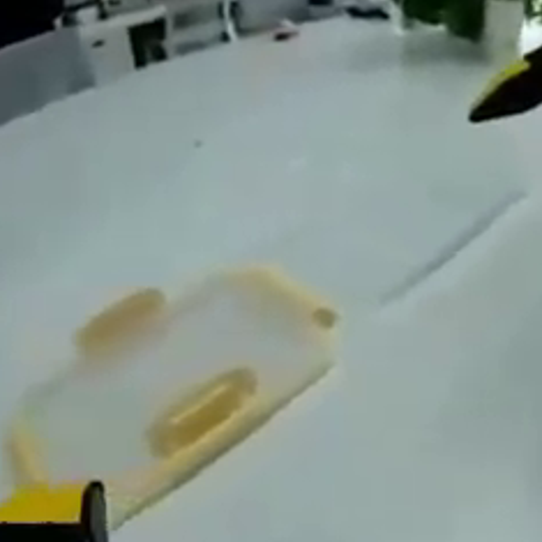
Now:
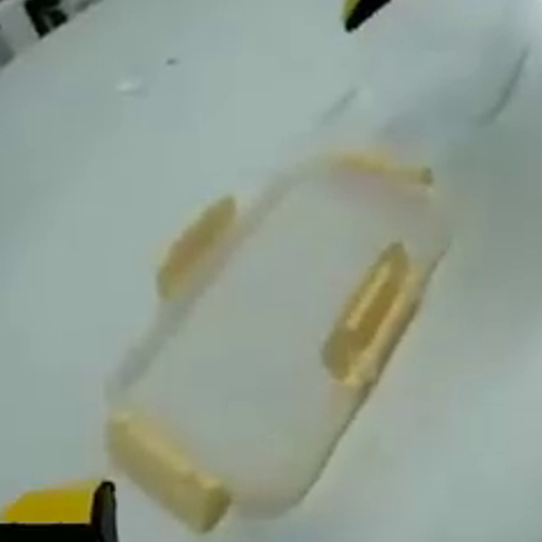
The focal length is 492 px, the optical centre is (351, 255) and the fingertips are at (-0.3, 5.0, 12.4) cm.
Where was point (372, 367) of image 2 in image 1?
[194, 459]
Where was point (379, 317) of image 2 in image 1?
[211, 422]
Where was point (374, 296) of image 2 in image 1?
[206, 405]
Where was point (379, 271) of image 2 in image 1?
[216, 387]
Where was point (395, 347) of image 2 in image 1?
[230, 448]
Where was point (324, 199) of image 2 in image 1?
[231, 311]
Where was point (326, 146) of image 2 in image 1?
[262, 264]
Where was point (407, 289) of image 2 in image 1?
[249, 407]
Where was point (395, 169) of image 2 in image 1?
[301, 301]
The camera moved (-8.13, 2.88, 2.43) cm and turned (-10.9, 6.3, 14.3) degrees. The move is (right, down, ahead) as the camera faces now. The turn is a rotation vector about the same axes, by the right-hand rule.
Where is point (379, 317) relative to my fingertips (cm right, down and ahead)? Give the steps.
Match in image 1: (211, 422)
Lens distortion: large, but it mostly cancels out here
Without the rotation = (211, 422) rotated by (10.9, -6.3, -14.3) degrees = (194, 362)
Shift in x = 194 − 379 = -185 px
Pixels from centre = 194 − 351 = -157 px
Depth = (focal length × move right − pixels from centre × move ahead) ÷ shift = (492 × (-8.13) − (-157) × 2.43) ÷ (-185) = (-3999.96 − (-381.51)) ÷ (-185) = -3618.45 ÷ (-185) = 19.6 cm
Right of the camera = (x − centre x) × depth ÷ focal length = (379 − 351) × 19.6 ÷ 492 = 1.1 cm
Down from the camera = (y − centre y) × depth ÷ focal length = (317 − 255) × 19.6 ÷ 492 = 2.5 cm
From the fingertips = (right, down, depth) − fingertips = (1.1, 2.5, 19.6) − (-0.3, 5.0, 12.4) = (1.4, -2.5, 7.2) cm
Would closing now pinch that exact spot? no
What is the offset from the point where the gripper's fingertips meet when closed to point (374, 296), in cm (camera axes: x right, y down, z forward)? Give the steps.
Match in image 1: (206, 405)
Lens distortion: large, but it mostly cancels out here
Without the rotation = (206, 405) rotated by (10.9, -6.3, -14.3) degrees = (184, 348)
Shift in x = 184 − 374 = -190 px
Pixels from centre = 184 − 351 = -167 px
Depth = (focal length × move right − pixels from centre × move ahead) ÷ shift = (492 × (-8.13) − (-167) × 2.43) ÷ (-190) = (-3999.96 − (-405.81)) ÷ (-190) = -3594.15 ÷ (-190) = 18.9 cm
Right of the camera = (x − centre x) × depth ÷ focal length = (374 − 351) × 18.9 ÷ 492 = 0.9 cm
Down from the camera = (y − centre y) × depth ÷ focal length = (296 − 255) × 18.9 ÷ 492 = 1.6 cm
From the fingertips = (right, down, depth) − fingertips = (0.9, 1.6, 18.9) − (-0.3, 5.0, 12.4) = (1.2, -3.4, 6.5) cm
Would closing now pinch that exact spot? no
